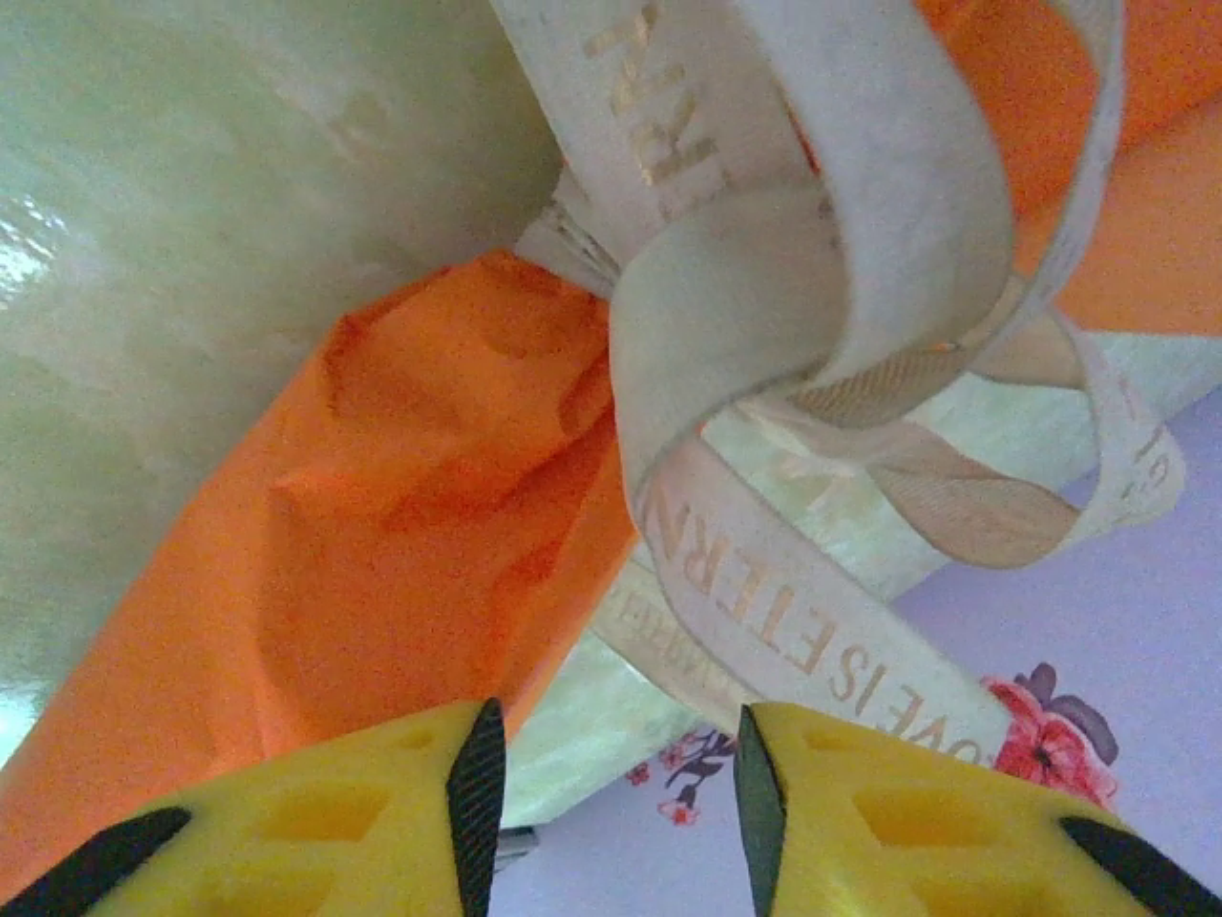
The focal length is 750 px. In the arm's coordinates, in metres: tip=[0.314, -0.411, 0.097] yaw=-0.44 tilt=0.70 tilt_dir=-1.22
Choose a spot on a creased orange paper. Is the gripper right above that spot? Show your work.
Creased orange paper: at (422, 497)
Spot straight below the gripper: (562, 594)
Offset right in the image ~ -0.011 m
Offset up in the image ~ 0.010 m
Image right, in the arm's axes = (cos(yaw), sin(yaw)) = (cos(-0.44), sin(-0.44)) = (0.905, -0.426)
Image up, in the arm's axes = (-sin(yaw), cos(yaw)) = (0.426, 0.905)
Move = offset right * image right + offset up * image up = -0.011 * (0.905, -0.426) + 0.010 * (0.426, 0.905) = (-0.006, 0.014) m
New position = tip + move = (0.314, -0.411) + (-0.006, 0.014) = (0.308, -0.397) m
Length of the move = sqrt((-0.006)**2 + 0.014**2) = 0.015 m
Lined up (within 0.02 m)? 0.015 < 0.02, so yes
